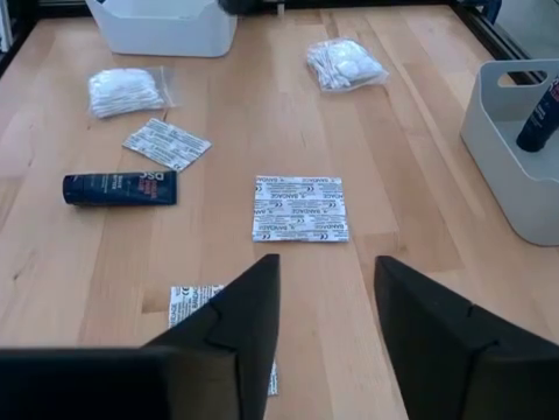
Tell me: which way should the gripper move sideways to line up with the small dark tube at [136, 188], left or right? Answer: left
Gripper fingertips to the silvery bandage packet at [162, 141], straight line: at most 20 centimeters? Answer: no
